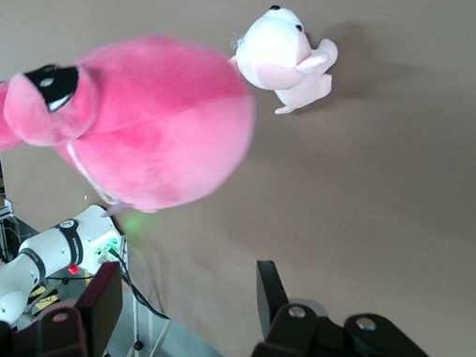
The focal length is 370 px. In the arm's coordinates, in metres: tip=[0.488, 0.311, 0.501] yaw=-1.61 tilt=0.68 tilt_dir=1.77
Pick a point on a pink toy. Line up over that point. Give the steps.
Pink toy: at (150, 116)
Going straight down, the gripper lands at: (406, 112)
Gap right in the picture ≈ -0.145 m
Gap up in the picture ≈ 0.040 m
Picture right, in the arm's axes = (cos(yaw), sin(yaw)) = (cos(-1.61), sin(-1.61)) = (-0.039, -0.999)
Picture up, in the arm's axes = (-sin(yaw), cos(yaw)) = (0.999, -0.039)
Move = gap right × picture right + gap up × picture up = -0.145 × (-0.039, -0.999) + 0.040 × (0.999, -0.039) = (0.046, 0.143) m
Target = tip + move = (0.488, 0.311) + (0.046, 0.143) = (0.534, 0.454) m
Distance to move = √(0.046² + 0.143²) = 0.150 m
Already lined up (within 0.02 m)? 0.150 ≥ 0.02, so no
